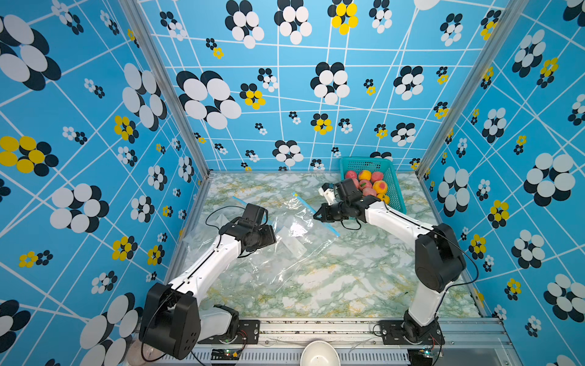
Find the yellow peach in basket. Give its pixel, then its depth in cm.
(365, 174), 114.3 cm
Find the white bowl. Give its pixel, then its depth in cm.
(318, 353), 69.1 cm
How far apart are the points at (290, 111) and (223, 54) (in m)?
0.34
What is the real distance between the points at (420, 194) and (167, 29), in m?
1.26
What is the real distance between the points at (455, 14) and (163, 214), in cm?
126.9
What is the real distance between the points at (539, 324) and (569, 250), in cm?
24.6
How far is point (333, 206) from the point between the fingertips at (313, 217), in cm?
12.8
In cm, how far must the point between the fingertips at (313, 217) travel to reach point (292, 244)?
13.8
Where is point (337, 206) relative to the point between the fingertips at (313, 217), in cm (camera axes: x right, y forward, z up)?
7.7, -10.7, 5.3
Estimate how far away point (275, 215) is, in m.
1.05
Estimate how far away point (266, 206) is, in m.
1.09
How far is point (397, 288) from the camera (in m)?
0.85
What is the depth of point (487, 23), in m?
0.75
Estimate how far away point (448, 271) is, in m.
0.49
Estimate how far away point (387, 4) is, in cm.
72.1
